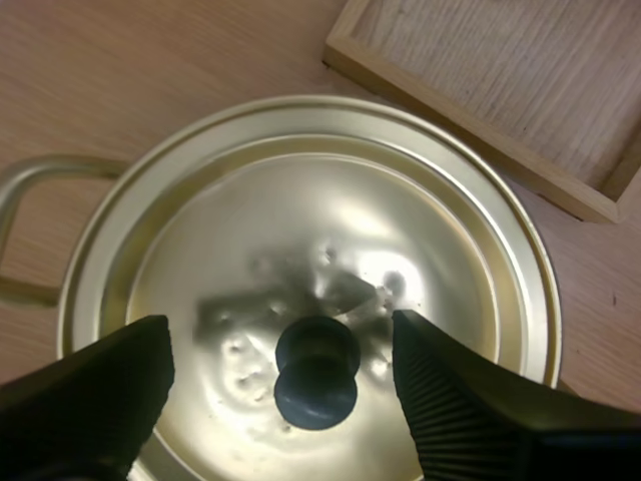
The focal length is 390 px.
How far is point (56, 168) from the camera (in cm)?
11.1
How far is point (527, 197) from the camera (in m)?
0.204
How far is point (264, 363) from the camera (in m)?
0.135
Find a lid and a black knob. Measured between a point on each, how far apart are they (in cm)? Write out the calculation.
Lid: at (287, 209), depth ≈ 13.1 cm
Black knob: at (316, 350), depth ≈ 11.4 cm
Gap in the image plane ≈ 4.4 cm
Depth gap = 13.1 - 11.4 = 1.7 cm
Total distance = sqrt(gap in the image plane^2 + depth gap^2) = sqrt(4.4^2 + 1.7^2) = 4.7 cm
